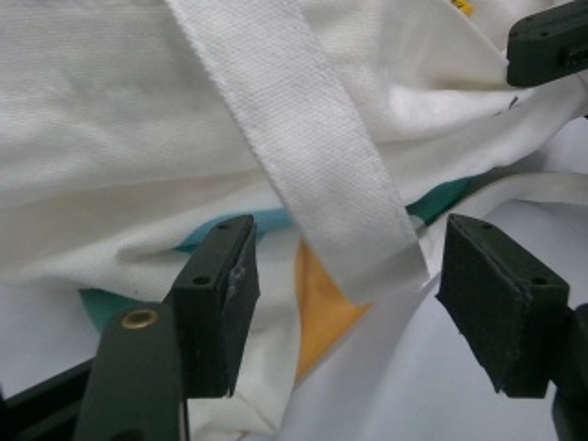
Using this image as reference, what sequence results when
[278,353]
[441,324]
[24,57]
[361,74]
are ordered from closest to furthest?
[24,57] < [361,74] < [278,353] < [441,324]

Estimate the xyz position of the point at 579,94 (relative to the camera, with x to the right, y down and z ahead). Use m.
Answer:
(0.147, -0.065, 0.198)

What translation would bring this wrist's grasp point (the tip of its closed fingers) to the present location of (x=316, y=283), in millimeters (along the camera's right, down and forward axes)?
(-4, 20, 63)

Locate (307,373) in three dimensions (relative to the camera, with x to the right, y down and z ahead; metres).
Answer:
(0.006, 0.070, 0.182)

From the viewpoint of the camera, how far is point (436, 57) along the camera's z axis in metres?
0.15

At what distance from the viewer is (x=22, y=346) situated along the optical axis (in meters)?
0.17

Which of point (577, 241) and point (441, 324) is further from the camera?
point (577, 241)

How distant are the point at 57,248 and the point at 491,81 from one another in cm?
18.3

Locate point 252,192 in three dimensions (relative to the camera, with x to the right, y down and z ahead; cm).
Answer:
(-1.5, -1.1, 14.9)

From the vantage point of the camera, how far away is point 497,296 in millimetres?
70

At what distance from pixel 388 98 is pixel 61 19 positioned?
9.8cm

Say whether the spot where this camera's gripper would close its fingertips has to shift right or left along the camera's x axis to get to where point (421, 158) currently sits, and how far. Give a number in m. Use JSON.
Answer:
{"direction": "right", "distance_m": 0.040}

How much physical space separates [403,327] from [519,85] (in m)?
0.13

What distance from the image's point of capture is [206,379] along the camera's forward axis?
73mm

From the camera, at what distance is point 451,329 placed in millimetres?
208

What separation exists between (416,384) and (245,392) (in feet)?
0.27

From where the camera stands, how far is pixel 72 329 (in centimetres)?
17.5

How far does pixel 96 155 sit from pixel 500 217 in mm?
248

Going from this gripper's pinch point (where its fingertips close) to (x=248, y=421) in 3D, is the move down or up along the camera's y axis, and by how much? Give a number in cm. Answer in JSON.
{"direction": "down", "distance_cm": 7.2}

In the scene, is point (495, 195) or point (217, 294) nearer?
point (217, 294)

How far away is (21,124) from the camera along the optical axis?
4.20 inches

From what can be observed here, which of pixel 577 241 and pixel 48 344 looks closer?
pixel 48 344

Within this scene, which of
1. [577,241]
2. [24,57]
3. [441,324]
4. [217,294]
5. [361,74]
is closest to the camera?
[217,294]

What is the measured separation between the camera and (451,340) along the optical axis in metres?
0.20

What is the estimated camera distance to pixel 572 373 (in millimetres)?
60

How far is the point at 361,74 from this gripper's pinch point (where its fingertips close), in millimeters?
57

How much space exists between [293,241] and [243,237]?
0.07 meters
